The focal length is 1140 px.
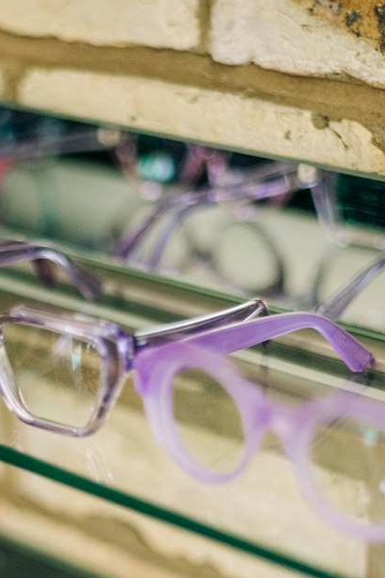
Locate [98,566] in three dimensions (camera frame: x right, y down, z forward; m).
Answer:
(-0.07, 0.21, 0.85)

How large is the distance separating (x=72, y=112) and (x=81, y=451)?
258 mm

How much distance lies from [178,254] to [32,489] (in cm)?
22

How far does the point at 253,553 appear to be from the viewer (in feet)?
1.72

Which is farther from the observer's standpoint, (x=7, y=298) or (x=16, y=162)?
(x=16, y=162)

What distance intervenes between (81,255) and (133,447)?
0.72ft

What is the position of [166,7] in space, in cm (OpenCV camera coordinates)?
(-2, -16, 68)

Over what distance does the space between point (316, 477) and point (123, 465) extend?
0.10 metres

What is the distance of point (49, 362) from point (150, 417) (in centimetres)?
7

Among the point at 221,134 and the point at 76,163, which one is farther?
the point at 76,163

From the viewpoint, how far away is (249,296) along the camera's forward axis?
2.22 feet

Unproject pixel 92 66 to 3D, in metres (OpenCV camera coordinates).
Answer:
(-0.06, -0.14, 0.72)

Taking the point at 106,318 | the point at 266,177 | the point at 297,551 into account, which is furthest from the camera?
the point at 266,177

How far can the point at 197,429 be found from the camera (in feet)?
1.89

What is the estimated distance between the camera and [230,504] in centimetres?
54

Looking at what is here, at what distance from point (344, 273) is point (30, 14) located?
26cm

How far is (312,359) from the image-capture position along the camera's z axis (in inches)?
23.6

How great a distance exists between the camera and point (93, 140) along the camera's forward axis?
36.6 inches

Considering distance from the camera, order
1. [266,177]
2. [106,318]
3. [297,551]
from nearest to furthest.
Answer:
[297,551], [106,318], [266,177]

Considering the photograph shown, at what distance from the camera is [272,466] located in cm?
56

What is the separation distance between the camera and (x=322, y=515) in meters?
0.54

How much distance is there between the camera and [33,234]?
863mm
